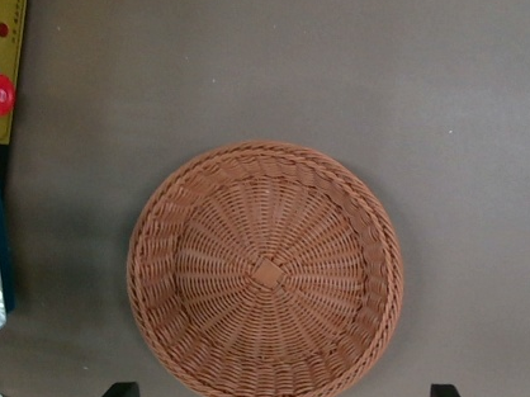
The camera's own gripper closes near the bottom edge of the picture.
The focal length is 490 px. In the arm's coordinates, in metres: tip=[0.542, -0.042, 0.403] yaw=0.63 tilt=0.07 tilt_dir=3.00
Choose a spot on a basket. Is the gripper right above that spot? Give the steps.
Basket: at (265, 275)
Where the gripper would land: (329, 239)
Gap right in the picture ≈ -0.073 m
Gap up in the picture ≈ -0.041 m
Picture right, in the arm's axes = (cos(yaw), sin(yaw)) = (cos(0.63), sin(0.63)) = (0.808, 0.589)
Picture up, in the arm's axes = (-sin(yaw), cos(yaw)) = (-0.589, 0.808)
Move = gap right · picture right + gap up · picture up = -0.073 · (0.808, 0.589) + (-0.041) · (-0.589, 0.808) = (-0.035, -0.076) m
Target = tip + move = (0.542, -0.042) + (-0.035, -0.076) = (0.507, -0.118) m
Distance to move = √((-0.035)² + (-0.076)²) = 0.084 m
Lined up (within 0.02 m)? 0.084 ≥ 0.02, so no
